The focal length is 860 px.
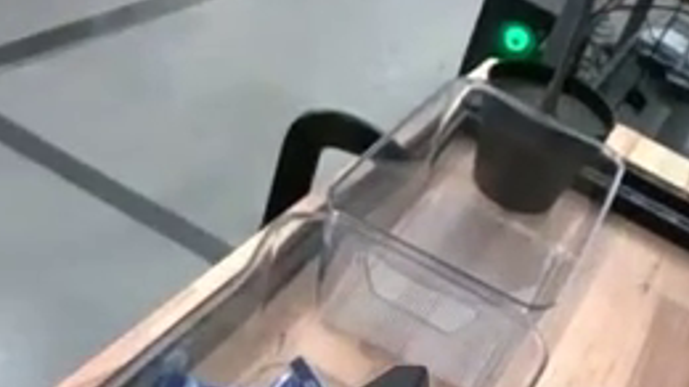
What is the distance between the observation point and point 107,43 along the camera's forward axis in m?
2.570

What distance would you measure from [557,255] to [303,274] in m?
0.234

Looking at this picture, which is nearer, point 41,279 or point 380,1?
point 41,279

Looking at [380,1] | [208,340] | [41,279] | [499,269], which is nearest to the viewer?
[208,340]

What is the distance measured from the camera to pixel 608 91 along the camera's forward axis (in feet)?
8.805

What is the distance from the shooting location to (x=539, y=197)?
754 mm

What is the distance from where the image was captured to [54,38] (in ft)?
8.314

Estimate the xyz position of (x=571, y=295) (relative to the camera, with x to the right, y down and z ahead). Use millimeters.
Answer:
(186, 83, 687)

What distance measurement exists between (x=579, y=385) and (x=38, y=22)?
7.442 ft

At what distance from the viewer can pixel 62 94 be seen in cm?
233.5

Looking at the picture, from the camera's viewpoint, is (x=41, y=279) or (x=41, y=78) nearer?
(x=41, y=279)

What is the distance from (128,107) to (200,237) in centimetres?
50.6

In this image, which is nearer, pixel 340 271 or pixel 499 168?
pixel 340 271

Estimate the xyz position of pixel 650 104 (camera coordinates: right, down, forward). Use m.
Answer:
(1.007, -0.303, 2.737)

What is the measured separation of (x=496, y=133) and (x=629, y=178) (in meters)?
0.194

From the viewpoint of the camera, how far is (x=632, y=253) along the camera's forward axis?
0.762 meters

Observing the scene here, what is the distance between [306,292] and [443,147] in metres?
0.238

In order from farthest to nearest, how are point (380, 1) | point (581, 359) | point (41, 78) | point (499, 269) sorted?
1. point (380, 1)
2. point (41, 78)
3. point (499, 269)
4. point (581, 359)

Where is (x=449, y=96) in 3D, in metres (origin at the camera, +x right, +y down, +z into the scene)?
(0.092, -0.084, 0.751)

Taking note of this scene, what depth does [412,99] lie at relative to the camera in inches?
107.72

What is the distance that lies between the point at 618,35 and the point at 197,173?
151.5 centimetres

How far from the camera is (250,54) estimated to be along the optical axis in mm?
2726

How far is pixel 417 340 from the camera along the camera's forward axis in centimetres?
56.2
